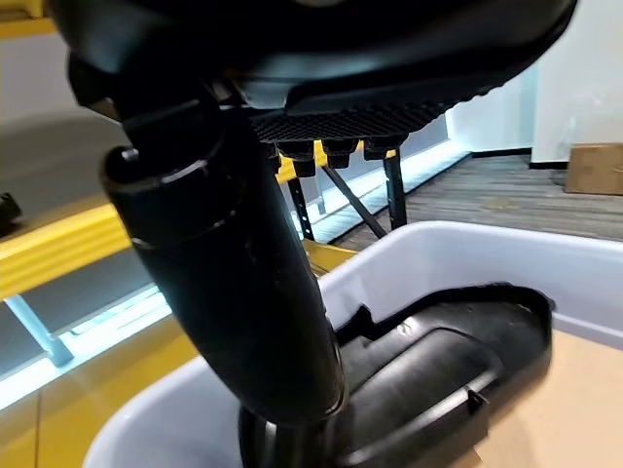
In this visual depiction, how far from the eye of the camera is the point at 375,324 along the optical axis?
0.326 m

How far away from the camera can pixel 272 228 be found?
0.064 metres

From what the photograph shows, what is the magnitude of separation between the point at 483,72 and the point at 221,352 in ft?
0.250

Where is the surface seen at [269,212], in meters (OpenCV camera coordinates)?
(-0.009, -0.007, 0.064)

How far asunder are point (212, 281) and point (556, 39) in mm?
75

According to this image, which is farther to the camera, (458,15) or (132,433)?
(132,433)

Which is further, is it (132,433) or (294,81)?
(132,433)

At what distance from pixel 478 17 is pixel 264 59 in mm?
32

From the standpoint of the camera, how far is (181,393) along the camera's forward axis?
22.6 centimetres

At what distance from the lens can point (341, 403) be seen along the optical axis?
0.095m

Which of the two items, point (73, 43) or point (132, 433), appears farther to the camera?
point (132, 433)

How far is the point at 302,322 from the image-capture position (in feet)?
0.240

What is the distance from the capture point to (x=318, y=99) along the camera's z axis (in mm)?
57

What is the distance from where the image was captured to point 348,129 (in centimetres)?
8.0

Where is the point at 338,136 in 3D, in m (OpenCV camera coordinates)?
(0.008, -0.032, 0.089)

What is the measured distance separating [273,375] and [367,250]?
0.869ft

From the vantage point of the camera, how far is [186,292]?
0.062 m

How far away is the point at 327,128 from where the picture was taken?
0.263 feet

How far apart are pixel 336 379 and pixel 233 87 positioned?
0.081 meters

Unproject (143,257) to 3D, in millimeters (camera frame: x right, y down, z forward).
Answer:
(-34, 3, 61)
